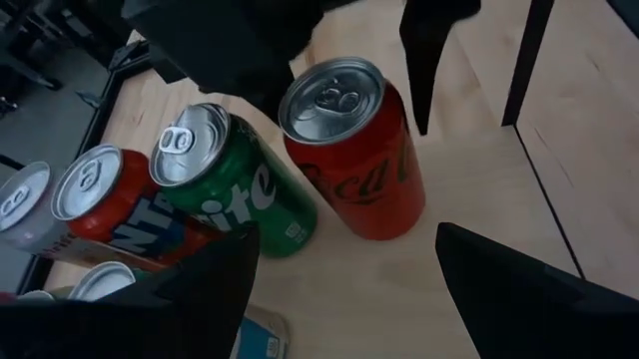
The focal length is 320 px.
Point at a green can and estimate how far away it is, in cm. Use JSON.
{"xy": [227, 180], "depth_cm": 17.2}
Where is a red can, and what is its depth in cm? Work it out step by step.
Pixel: (342, 115)
Opposite edges: (298, 166), (410, 136)
Size in the image = sqrt((410 - 298)^2 + (166 - 136)^2) = 116 px
Real size: about 6.1 cm
Distance from the camera = focal length * real size / size in the image = 320 * 6.1 / 116 = 16.8 cm
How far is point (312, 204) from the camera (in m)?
0.256
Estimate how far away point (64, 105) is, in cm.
270.1
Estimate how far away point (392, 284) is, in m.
0.222
